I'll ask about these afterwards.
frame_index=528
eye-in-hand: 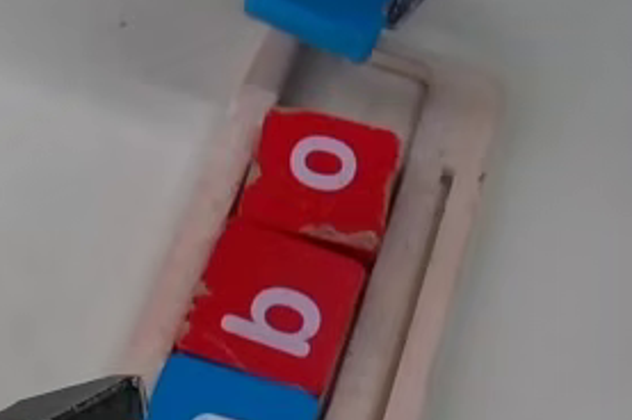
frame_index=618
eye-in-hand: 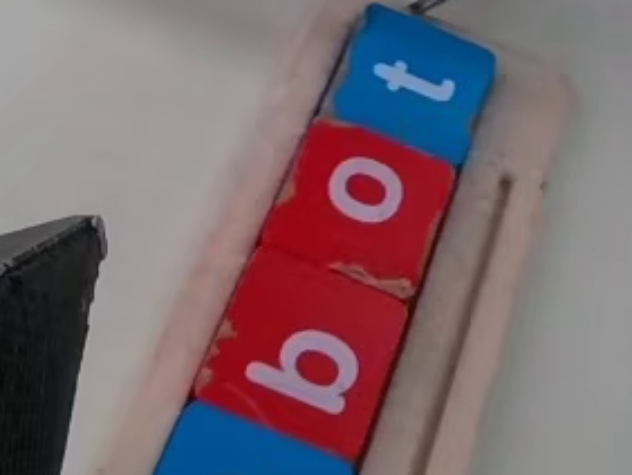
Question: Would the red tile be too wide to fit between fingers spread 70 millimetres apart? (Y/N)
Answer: N.

